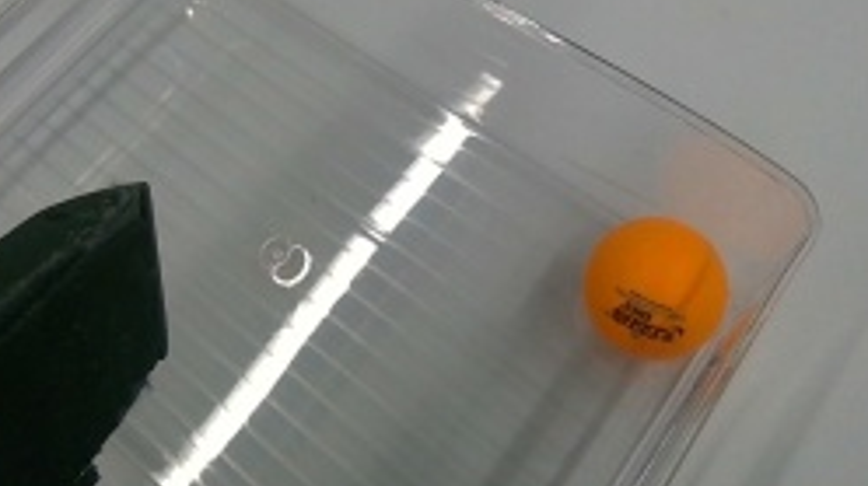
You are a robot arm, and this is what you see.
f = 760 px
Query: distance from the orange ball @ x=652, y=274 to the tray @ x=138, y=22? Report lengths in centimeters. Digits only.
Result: 22.5
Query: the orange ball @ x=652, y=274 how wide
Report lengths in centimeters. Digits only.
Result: 3.7
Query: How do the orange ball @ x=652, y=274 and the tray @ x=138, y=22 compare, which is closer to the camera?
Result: orange ball
